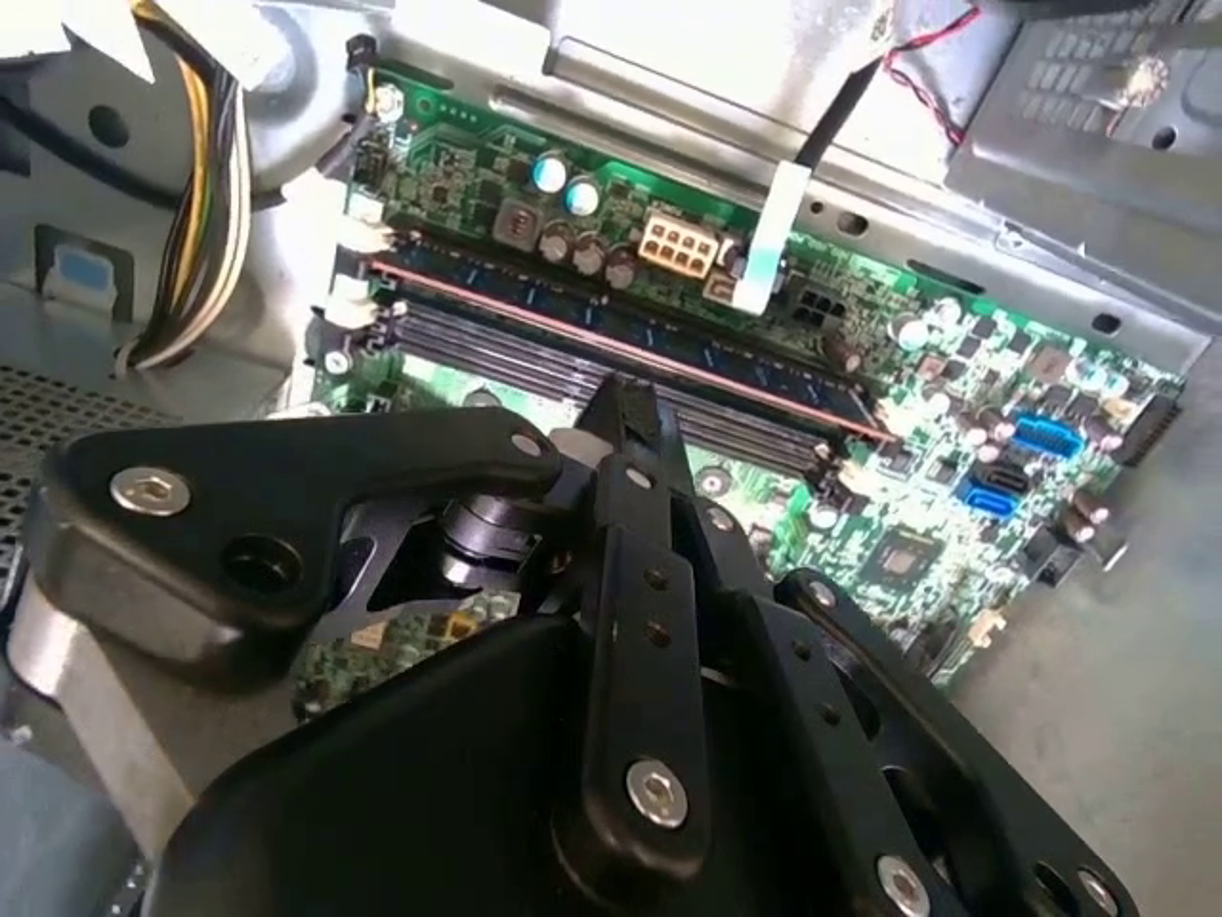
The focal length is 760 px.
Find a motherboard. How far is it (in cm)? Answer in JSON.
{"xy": [909, 440], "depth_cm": 23.0}
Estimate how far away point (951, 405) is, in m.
0.222
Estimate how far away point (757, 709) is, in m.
0.085
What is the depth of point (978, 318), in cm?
21.1
